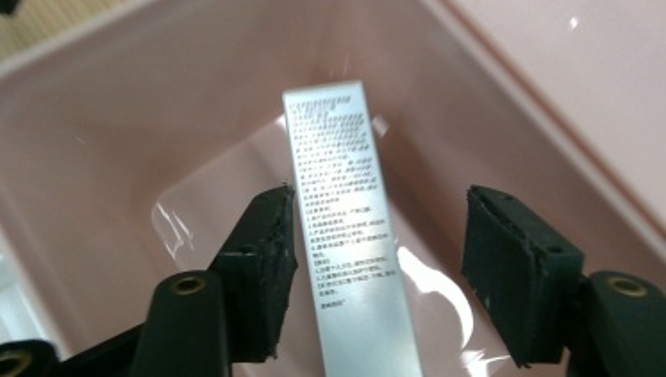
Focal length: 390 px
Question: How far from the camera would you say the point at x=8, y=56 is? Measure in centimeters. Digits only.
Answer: 27.3

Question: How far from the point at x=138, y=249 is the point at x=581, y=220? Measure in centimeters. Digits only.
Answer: 21.1

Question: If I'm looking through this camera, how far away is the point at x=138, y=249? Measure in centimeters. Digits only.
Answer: 21.2

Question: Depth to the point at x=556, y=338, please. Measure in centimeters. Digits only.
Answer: 7.1

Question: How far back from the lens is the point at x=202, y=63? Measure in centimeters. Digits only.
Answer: 17.8

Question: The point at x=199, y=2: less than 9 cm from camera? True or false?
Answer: False

